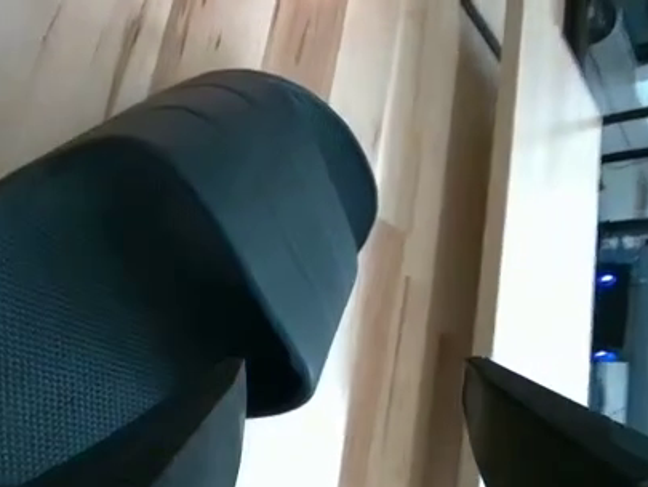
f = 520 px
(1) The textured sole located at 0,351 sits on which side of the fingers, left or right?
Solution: Left.
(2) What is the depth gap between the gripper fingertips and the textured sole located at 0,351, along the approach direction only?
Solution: 2.5 cm.
